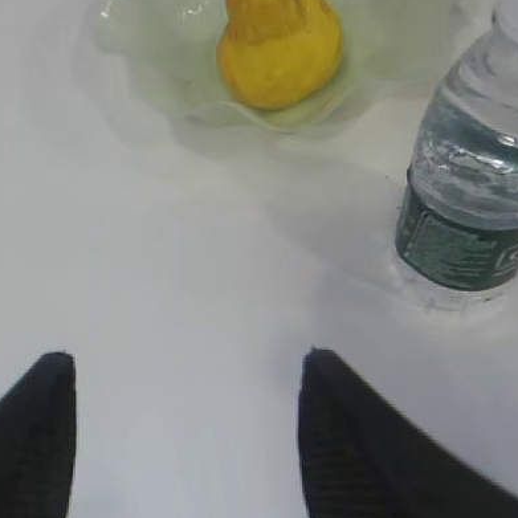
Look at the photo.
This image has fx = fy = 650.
For this frame, decide whether the end effector is aligned with the yellow pear at pixel (x=278, y=39) to within 3 cm. (yes/no)
no
How far does the TCP still need to travel forward to reach the level of the yellow pear at pixel (x=278, y=39)?
approx. 27.3 cm
